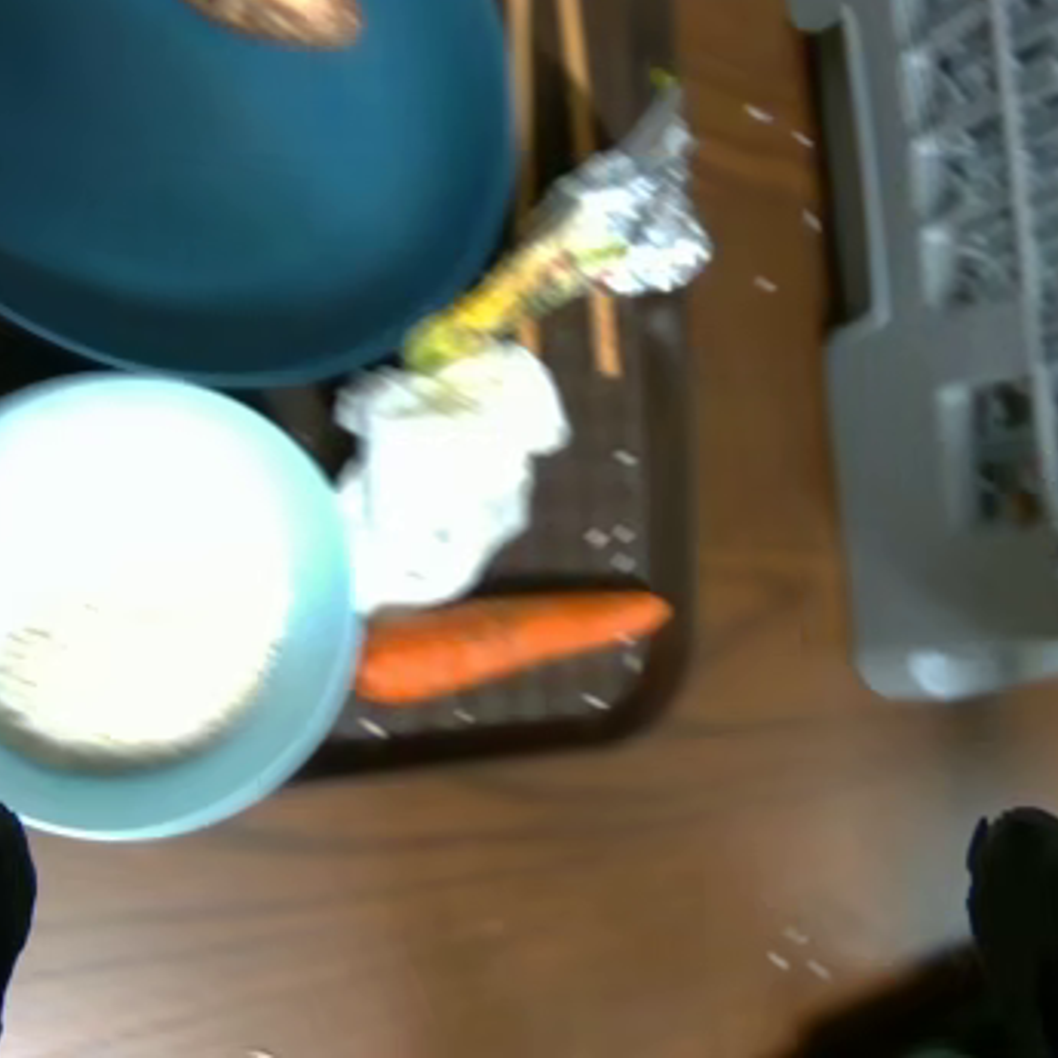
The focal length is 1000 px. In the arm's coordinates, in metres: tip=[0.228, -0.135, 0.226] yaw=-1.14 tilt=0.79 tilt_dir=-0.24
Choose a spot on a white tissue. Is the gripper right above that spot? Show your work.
White tissue: at (452, 427)
Where the gripper would land: (83, 710)
Gap right in the picture ≈ 0.109 m
Gap up in the picture ≈ 0.093 m
Picture right, in the arm's axes = (cos(yaw), sin(yaw)) = (cos(-1.14), sin(-1.14)) = (0.418, -0.909)
Picture up, in the arm's axes = (-sin(yaw), cos(yaw)) = (0.909, 0.418)
Move = gap right × picture right + gap up × picture up = 0.109 × (0.418, -0.909) + 0.093 × (0.909, 0.418) = (0.130, -0.060) m
New position = tip + move = (0.228, -0.135) + (0.130, -0.060) = (0.358, -0.195) m
Distance to move = √(0.130² + (-0.060)²) = 0.143 m
Lined up (within 0.02 m)? 0.143 ≥ 0.02, so no
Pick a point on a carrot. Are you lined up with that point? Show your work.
Carrot: at (437, 654)
Where the gripper would land: (83, 710)
Gap right in the picture ≈ 0.104 m
Gap up in the picture ≈ 0.016 m
Picture right, in the arm's axes = (cos(yaw), sin(yaw)) = (cos(-1.14), sin(-1.14)) = (0.418, -0.909)
Picture up, in the arm's axes = (-sin(yaw), cos(yaw)) = (0.909, 0.418)
Move = gap right × picture right + gap up × picture up = 0.104 × (0.418, -0.909) + 0.016 × (0.909, 0.418) = (0.058, -0.088) m
New position = tip + move = (0.228, -0.135) + (0.058, -0.088) = (0.286, -0.223) m
Distance to move = √(0.058² + (-0.088)²) = 0.105 m
Lined up (within 0.02 m)? 0.105 ≥ 0.02, so no
